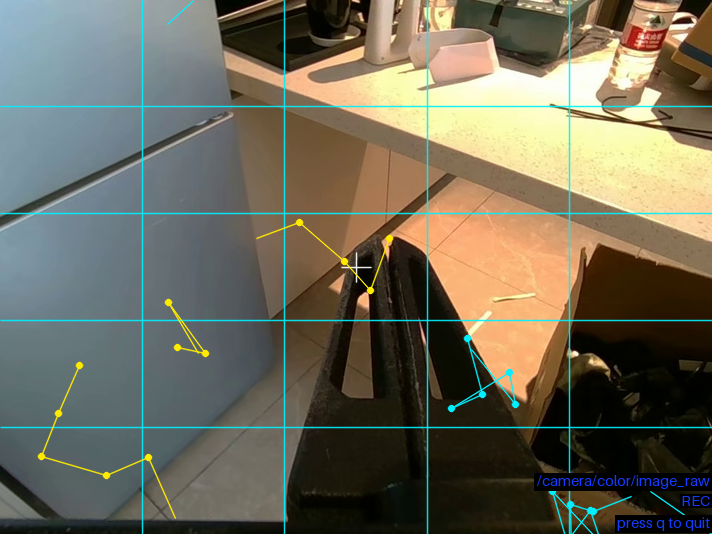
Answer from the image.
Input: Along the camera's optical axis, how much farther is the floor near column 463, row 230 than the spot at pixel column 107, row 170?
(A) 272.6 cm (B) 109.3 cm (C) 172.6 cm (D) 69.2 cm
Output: B
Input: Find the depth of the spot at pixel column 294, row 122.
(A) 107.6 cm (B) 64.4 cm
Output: A
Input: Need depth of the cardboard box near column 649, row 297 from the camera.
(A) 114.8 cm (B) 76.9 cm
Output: A
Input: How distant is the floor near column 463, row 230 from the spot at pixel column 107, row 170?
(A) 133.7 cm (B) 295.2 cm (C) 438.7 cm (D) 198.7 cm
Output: A
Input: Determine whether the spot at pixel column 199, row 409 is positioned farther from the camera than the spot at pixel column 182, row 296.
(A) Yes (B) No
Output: A
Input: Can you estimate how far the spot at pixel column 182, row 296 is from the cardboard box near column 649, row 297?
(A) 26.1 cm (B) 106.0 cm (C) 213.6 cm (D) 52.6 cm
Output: B
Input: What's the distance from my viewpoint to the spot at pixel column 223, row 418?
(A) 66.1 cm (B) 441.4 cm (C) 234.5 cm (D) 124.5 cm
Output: D
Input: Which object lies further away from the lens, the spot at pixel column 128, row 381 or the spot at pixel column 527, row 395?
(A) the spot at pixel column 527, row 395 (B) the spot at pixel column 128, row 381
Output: A
